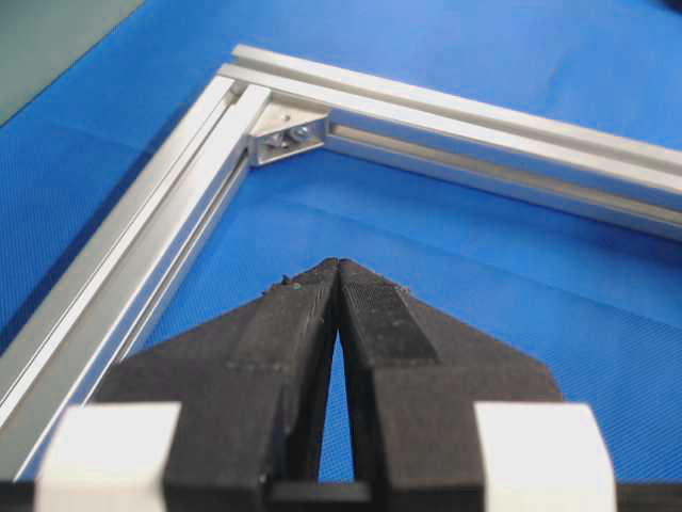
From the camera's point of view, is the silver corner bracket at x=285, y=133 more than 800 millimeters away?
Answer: no
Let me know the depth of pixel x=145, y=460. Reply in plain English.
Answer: Somewhere near 64 millimeters.
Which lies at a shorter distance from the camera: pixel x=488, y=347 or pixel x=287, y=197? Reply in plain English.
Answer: Pixel x=488, y=347 is in front.
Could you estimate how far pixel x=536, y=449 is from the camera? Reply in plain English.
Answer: Looks like 65 millimeters.
